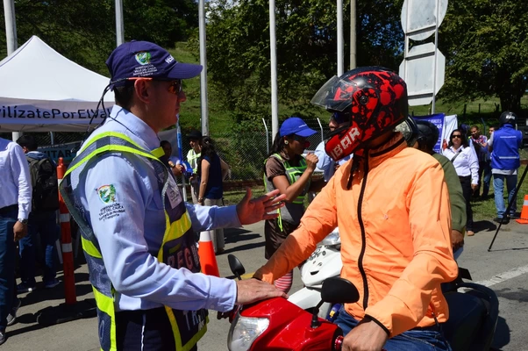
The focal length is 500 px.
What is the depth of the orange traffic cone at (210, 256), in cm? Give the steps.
Edges: (201, 231), (211, 275)
Actual span ≈ 33.4 cm
Span in the image = √((211 - 201)² + (275 - 231)²) = 45 px
Depth = focal length × actual span / span in the image = 500 × 33.4 / 45 = 371.1 cm
